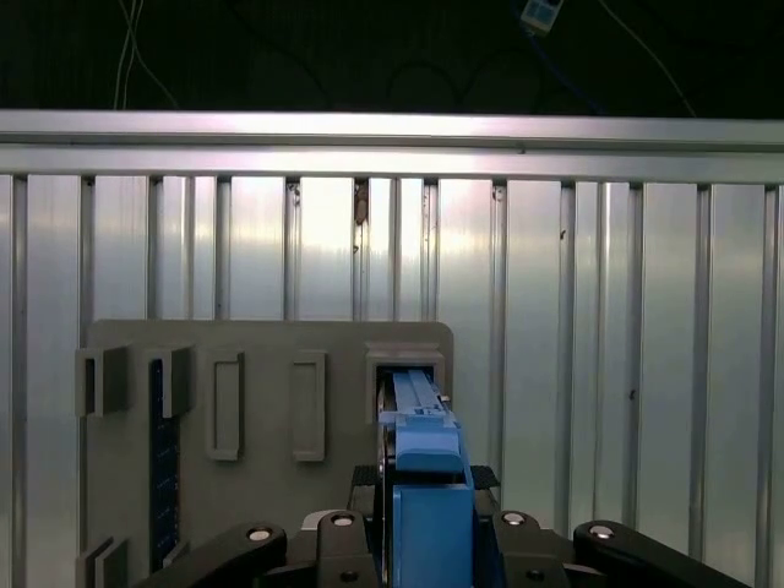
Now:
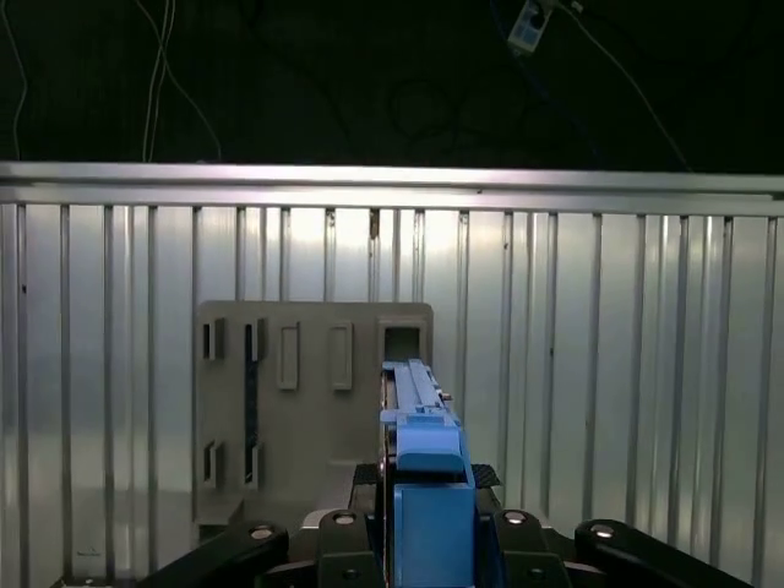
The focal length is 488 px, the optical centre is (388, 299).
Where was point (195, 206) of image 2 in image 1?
[85, 175]
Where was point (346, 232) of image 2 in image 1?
[317, 215]
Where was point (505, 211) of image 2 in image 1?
[562, 180]
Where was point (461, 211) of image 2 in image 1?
[494, 181]
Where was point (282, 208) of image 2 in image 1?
[219, 178]
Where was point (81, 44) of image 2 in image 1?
[39, 26]
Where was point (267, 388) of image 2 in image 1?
[194, 459]
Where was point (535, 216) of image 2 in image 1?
[609, 188]
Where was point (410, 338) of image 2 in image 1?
hidden
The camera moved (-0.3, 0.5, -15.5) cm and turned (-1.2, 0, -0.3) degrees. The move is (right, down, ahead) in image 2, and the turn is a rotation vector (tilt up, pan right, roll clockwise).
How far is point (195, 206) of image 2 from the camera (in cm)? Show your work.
Match in image 1: (85, 175)
Lens distortion: small
Corrected for the turn = (85, 175) rotated by (1.2, 0, 0.3) degrees = (84, 162)
Disparity in x = 84 − 195 = -111 px
Pixels from centre = 84 − 388 = -304 px
Depth = (focal length × move right − pixels from centre × move ahead) / disparity = (488 × (-0.3) − (-304) × (-15.5)) / (-111) = (-146.4 − 4712) / (-111) = -4858.4 / (-111) = 43.8 cm
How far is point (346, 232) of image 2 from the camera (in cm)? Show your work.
Match in image 1: (317, 215)
Lens distortion: small
Corrected for the turn = (317, 215) rotated by (1.2, 0, 0.3) degrees = (317, 204)
Disparity in x = 317 − 346 = -29 px
Pixels from centre = 317 − 388 = -71 px
Depth = (focal length × move right − pixels from centre × move ahead) / disparity = (488 × (-0.3) − (-71) × (-15.5)) / (-29) = (-146.4 − 1100.5) / (-29) = -1246.9 / (-29) = 43.0 cm
